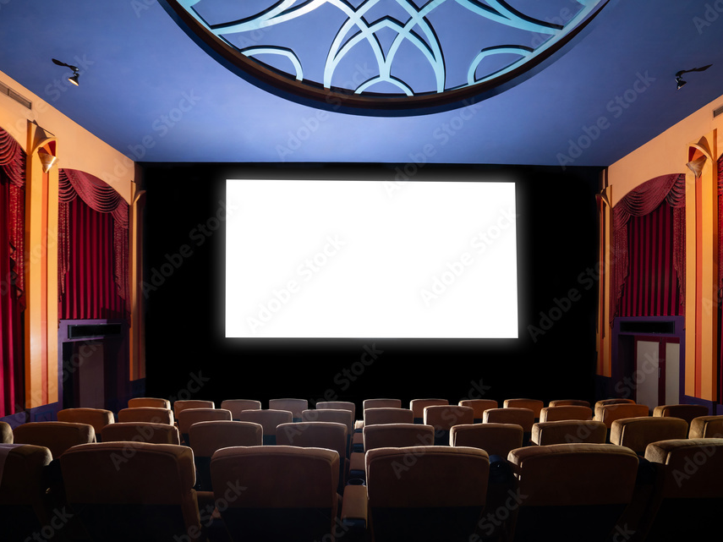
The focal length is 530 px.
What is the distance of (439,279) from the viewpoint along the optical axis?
790cm

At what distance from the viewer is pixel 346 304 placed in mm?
7894

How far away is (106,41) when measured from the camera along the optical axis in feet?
15.5

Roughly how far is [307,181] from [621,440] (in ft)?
20.2

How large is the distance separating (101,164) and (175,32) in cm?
349

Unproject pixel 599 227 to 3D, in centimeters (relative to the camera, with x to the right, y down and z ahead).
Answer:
(387, -72, 847)

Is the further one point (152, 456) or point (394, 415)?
point (394, 415)

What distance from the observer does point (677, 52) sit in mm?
4730

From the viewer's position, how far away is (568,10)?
4.25 m

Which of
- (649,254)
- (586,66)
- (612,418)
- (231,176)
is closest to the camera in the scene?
(612,418)

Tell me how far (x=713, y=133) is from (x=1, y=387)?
7878mm

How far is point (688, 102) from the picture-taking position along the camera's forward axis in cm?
585

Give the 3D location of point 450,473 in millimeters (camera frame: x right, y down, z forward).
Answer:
(357, 812, 2101)

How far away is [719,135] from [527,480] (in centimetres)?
536

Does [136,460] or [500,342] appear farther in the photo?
[500,342]

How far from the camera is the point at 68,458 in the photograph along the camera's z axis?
209 centimetres

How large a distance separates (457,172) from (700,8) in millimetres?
4546

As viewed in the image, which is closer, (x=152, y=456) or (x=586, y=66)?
(x=152, y=456)

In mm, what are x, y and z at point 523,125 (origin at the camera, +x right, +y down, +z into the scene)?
(2041, -1836, 6586)

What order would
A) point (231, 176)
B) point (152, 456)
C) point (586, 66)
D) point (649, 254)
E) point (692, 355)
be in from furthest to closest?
point (231, 176) → point (649, 254) → point (692, 355) → point (586, 66) → point (152, 456)

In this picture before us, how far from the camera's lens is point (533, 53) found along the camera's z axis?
4730 mm

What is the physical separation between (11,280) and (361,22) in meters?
4.26

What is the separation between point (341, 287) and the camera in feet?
25.9
